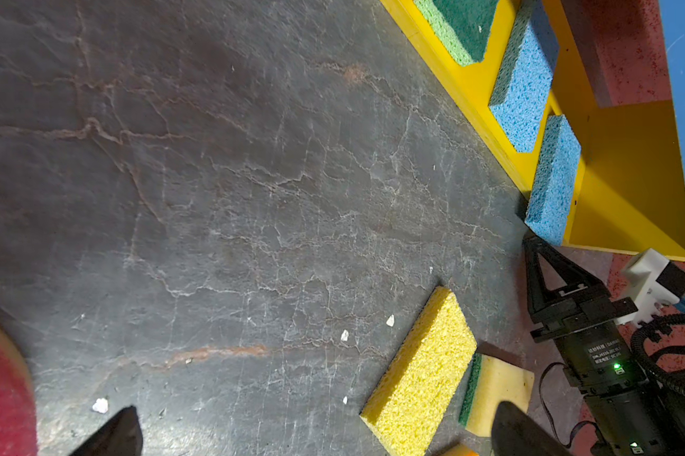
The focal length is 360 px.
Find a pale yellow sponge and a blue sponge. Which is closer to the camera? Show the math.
Pale yellow sponge: at (403, 411), depth ≈ 26.7 cm
Blue sponge: at (523, 76), depth ≈ 32.6 cm
Compare the depths: 26.7 < 32.6
Closer: pale yellow sponge
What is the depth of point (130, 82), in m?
0.150
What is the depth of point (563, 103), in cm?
42.8
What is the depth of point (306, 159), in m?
0.210
